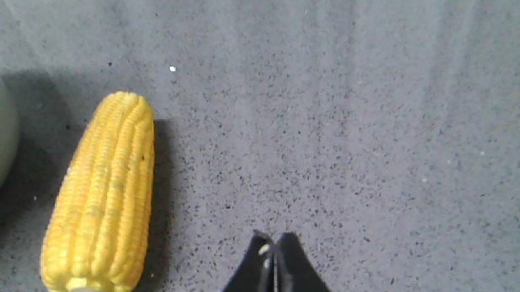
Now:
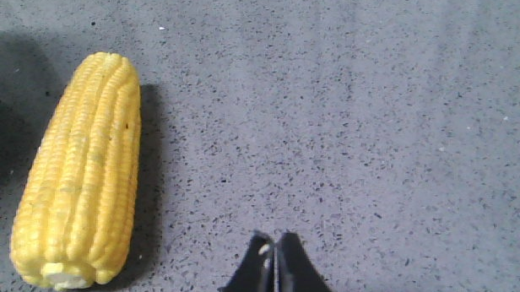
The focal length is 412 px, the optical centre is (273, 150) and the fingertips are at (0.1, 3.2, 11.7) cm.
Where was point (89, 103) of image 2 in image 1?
[111, 137]
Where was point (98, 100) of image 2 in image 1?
[118, 134]
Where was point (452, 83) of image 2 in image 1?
[434, 121]
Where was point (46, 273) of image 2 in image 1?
[71, 287]
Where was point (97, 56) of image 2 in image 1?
[117, 95]
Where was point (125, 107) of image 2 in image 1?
[141, 141]
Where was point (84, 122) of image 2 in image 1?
[107, 154]
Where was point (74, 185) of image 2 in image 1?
[98, 209]
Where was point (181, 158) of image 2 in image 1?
[189, 186]
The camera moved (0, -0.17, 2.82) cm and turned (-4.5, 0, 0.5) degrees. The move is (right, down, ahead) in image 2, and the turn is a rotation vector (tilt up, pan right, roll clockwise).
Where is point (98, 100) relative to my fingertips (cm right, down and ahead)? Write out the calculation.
Match in image 1: (118, 134)
Lens distortion: small
Without the rotation = (118, 134) rotated by (4.5, 0, -0.5) degrees = (117, 103)
Parallax in x = 117 - 98 = 19 px
Pixels from centre = 117 - 273 = -156 px
Depth = (focal length × move right - pixels from centre × move ahead) / parallax = (412 × 0 - (-156) × 2.82) / 19 = (0 - (-439.92)) / 19 = 439.92 / 19 = 23.2 cm
Right of the camera = (x - centre x) × depth / focal length = (98 - 273) × 23.2 / 412 = -9.9 cm
Down from the camera = (y - centre y) × depth / focal length = (100 - 150) × 23.2 / 412 = -2.8 cm
Offset = (right, down, depth) - fingertips = (-9.9, -2.8, 23.2) - (0.1, 3.2, 11.7) = (-10.0, -6.0, 11.5) cm
Would the fingertips close on that exact spot? no
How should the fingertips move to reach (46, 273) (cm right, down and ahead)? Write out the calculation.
Match in image 1: (71, 287)
Lens distortion: small
Without the rotation = (71, 287) rotated by (4.5, 0, -0.5) degrees = (77, 254)
Parallax in x = 77 - 46 = 31 px
Pixels from centre = 77 - 273 = -196 px
Depth = (focal length × move right - pixels from centre × move ahead) / parallax = (412 × 0 - (-196) × 2.82) / 31 = (0 - (-552.72)) / 31 = 552.72 / 31 = 17.8 cm
Right of the camera = (x - centre x) × depth / focal length = (46 - 273) × 17.8 / 412 = -9.8 cm
Down from the camera = (y - centre y) × depth / focal length = (273 - 150) × 17.8 / 412 = 5.3 cm
Offset = (right, down, depth) - fingertips = (-9.8, 5.3, 17.8) - (0.1, 3.2, 11.7) = (-9.9, 2.1, 6.1) cm
Would the fingertips close on that exact spot? no
